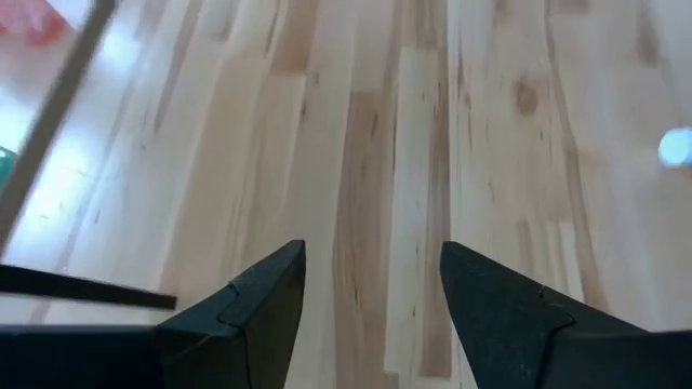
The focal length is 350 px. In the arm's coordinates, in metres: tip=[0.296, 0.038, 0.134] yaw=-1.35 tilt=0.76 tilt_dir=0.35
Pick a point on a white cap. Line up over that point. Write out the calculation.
White cap: pixel (676, 142)
Where the gripper would land: (390, 308)
Offset right in the image ≈ 0.212 m
Offset up in the image ≈ 0.110 m
Image right, in the arm's axes = (cos(yaw), sin(yaw)) = (cos(-1.35), sin(-1.35)) = (0.219, -0.976)
Image up, in the arm's axes = (-sin(yaw), cos(yaw)) = (0.976, 0.219)
Move = offset right * image right + offset up * image up = 0.212 * (0.219, -0.976) + 0.110 * (0.976, 0.219) = (0.154, -0.183) m
Goal = tip + move = (0.296, 0.038) + (0.154, -0.183) = (0.450, -0.145) m
Distance to move = sqrt(0.154^2 + (-0.183)^2) = 0.239 m
Lined up to begin with (within 0.02 m)? 0.239 >= 0.02, so no
